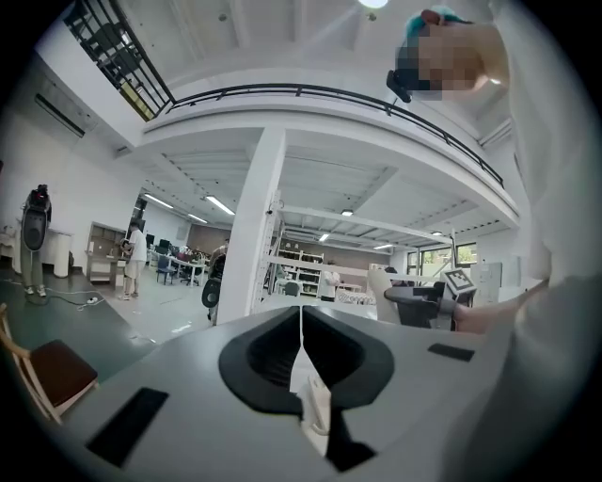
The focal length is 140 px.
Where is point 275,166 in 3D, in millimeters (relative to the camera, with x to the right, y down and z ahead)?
(-196, -600, 1089)

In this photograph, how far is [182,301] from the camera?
2.746 meters

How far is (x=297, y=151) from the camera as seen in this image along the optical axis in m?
1.775

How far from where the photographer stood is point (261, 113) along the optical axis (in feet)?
3.943

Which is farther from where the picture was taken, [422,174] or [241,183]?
[241,183]

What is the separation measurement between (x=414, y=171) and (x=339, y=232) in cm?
119.1

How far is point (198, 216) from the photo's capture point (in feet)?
13.823

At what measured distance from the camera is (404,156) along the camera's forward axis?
3.819ft

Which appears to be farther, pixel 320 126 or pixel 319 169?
pixel 319 169

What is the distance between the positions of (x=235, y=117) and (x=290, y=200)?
89.01 inches

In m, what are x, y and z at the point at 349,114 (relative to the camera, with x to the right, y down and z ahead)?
(0.506, -1.250, 1.111)

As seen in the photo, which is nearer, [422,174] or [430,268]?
[422,174]

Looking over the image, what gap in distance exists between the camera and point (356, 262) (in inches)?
180.67

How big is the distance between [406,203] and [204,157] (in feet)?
13.088

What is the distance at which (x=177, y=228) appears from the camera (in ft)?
14.266

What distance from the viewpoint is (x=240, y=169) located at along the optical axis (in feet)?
7.747

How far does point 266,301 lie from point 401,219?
3.839 metres
